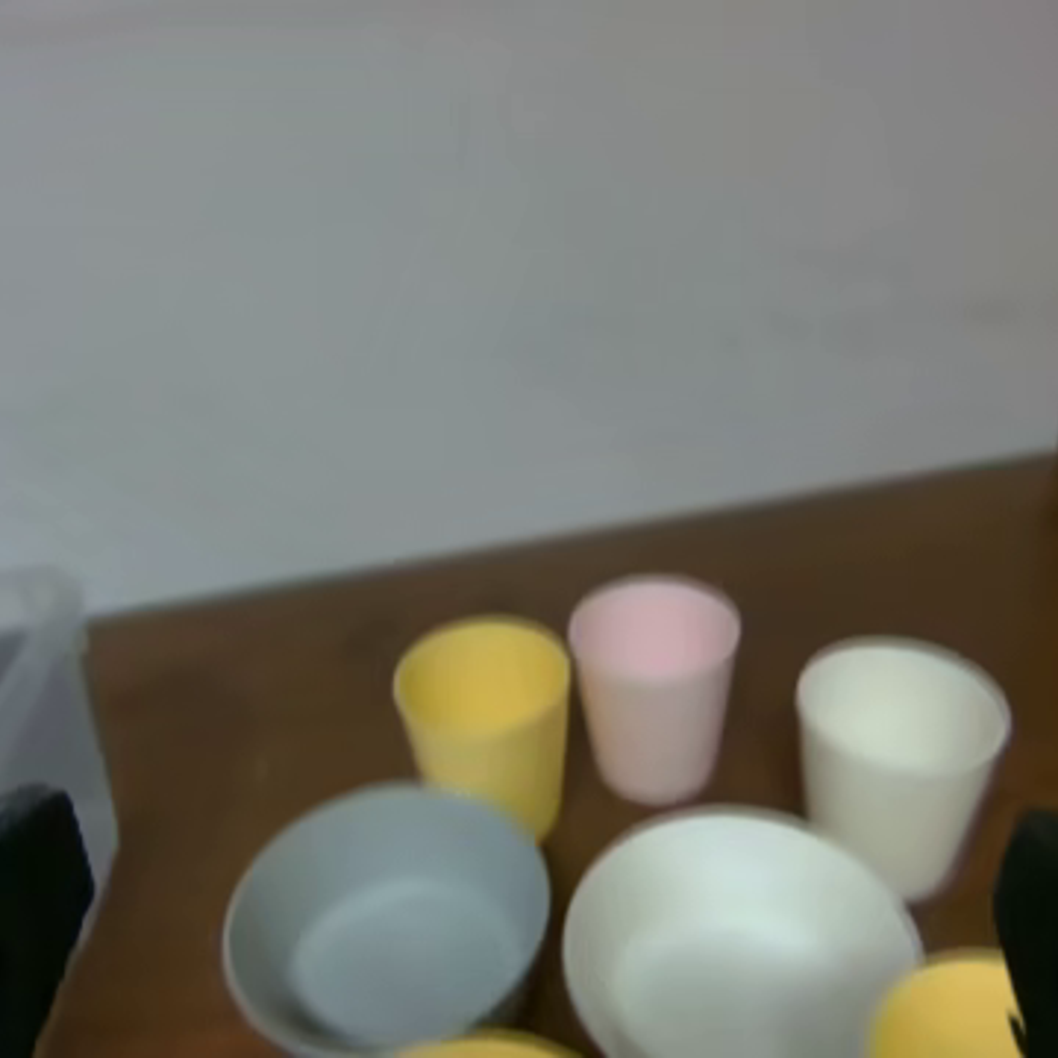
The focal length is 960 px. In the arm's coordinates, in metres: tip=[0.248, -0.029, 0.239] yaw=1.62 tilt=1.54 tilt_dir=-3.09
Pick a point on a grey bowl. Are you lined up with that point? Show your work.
Grey bowl: pixel (389, 909)
Going straight down, the gripper lands: below the image
Offset right in the image ≈ -0.089 m
Offset up in the image ≈ 0.213 m
Image right, in the arm's axes = (cos(yaw), sin(yaw)) = (cos(1.62), sin(1.62)) = (-0.049, 0.999)
Image up, in the arm's axes = (-sin(yaw), cos(yaw)) = (-0.999, -0.049)
Move = offset right * image right + offset up * image up = -0.089 * (-0.049, 0.999) + 0.213 * (-0.999, -0.049) = (-0.208, -0.099) m
Target = tip + move = (0.248, -0.029) + (-0.208, -0.099) = (0.040, -0.128) m
Distance to move = sqrt((-0.208)^2 + (-0.099)^2) = 0.230 m
Lined up (within 0.02 m)? 0.230 >= 0.02, so no
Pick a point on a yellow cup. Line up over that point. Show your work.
Yellow cup: pixel (480, 686)
Going straight down, the gripper lands: below the image
Offset right in the image ≈ -0.047 m
Offset up in the image ≈ 0.295 m
Image right, in the arm's axes = (cos(yaw), sin(yaw)) = (cos(1.62), sin(1.62)) = (-0.049, 0.999)
Image up, in the arm's axes = (-sin(yaw), cos(yaw)) = (-0.999, -0.049)
Move = offset right * image right + offset up * image up = -0.047 * (-0.049, 0.999) + 0.295 * (-0.999, -0.049) = (-0.292, -0.061) m
Target = tip + move = (0.248, -0.029) + (-0.292, -0.061) = (-0.044, -0.090) m
Distance to move = sqrt((-0.292)^2 + (-0.061)^2) = 0.298 m
Already lined up (within 0.02 m)? 0.298 >= 0.02, so no
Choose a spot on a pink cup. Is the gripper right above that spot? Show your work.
Pink cup: pixel (656, 627)
Going straight down, the gripper lands: below the image
Offset right in the image ≈ 0.039 m
Offset up in the image ≈ 0.316 m
Image right, in the arm's axes = (cos(yaw), sin(yaw)) = (cos(1.62), sin(1.62)) = (-0.049, 0.999)
Image up, in the arm's axes = (-sin(yaw), cos(yaw)) = (-0.999, -0.049)
Move = offset right * image right + offset up * image up = 0.039 * (-0.049, 0.999) + 0.316 * (-0.999, -0.049) = (-0.318, 0.023) m
Target = tip + move = (0.248, -0.029) + (-0.318, 0.023) = (-0.070, -0.006) m
Distance to move = sqrt((-0.318)^2 + 0.023^2) = 0.319 m
Lined up (within 0.02 m)? 0.319 >= 0.02, so no
